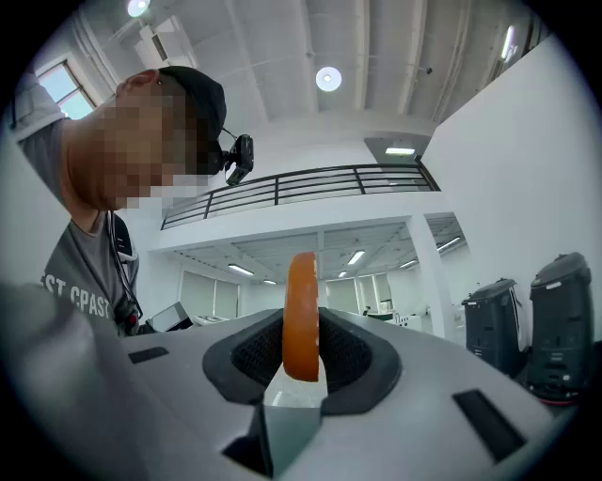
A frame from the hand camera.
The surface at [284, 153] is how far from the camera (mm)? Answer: 3100
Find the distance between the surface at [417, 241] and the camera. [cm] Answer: 178.4
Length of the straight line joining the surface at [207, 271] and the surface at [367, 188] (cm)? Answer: 526.2
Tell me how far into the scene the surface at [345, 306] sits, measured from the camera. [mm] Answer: 6543
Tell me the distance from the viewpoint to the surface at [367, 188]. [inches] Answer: 92.3
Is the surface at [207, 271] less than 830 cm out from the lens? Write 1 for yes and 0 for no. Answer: 1
